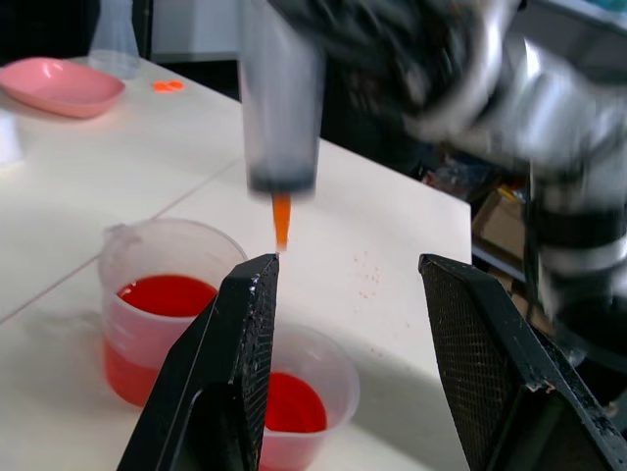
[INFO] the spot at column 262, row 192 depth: 8.1 in
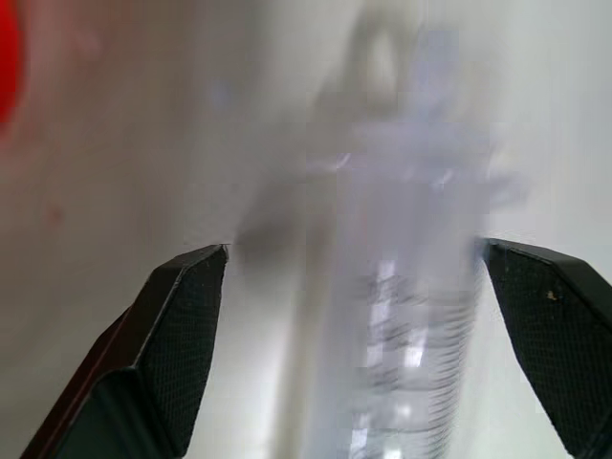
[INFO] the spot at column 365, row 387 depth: 4.3 in
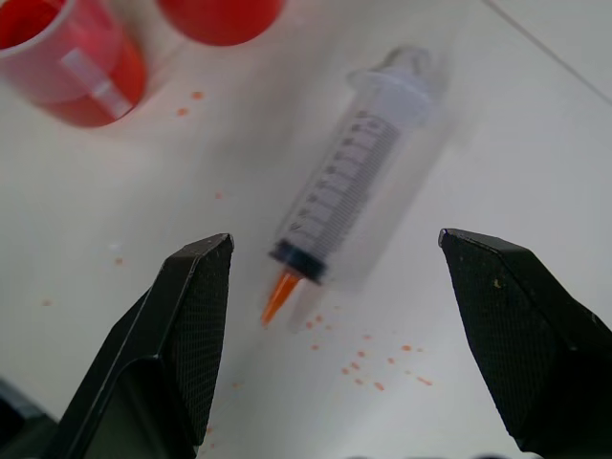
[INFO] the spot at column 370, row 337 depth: 9.2 in
